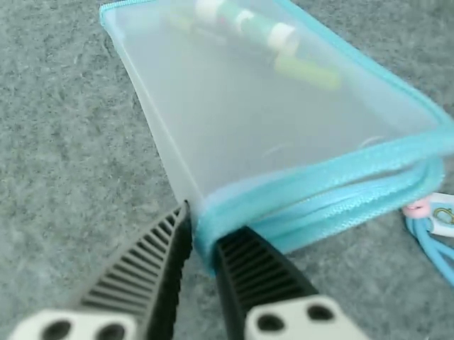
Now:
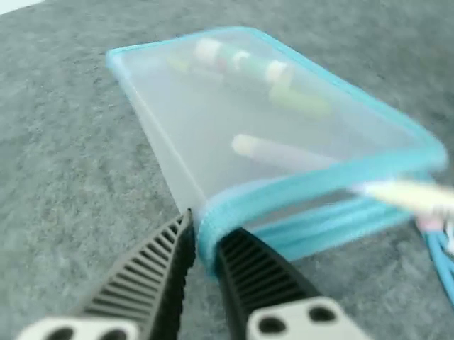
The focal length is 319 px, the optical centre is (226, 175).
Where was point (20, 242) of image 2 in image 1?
out of view
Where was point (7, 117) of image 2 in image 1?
out of view
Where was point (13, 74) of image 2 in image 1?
out of view
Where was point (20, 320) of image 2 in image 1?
out of view
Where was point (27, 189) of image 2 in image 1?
out of view
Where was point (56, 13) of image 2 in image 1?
out of view
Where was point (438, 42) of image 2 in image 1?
out of view
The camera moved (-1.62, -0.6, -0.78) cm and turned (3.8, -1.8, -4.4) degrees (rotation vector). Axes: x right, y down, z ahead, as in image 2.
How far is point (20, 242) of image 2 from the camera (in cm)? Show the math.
In image 1: out of view, so can't triangulate
Depth ≈ 19.5 cm
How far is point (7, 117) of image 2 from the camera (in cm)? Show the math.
In image 1: out of view, so can't triangulate
Depth ≈ 23.6 cm
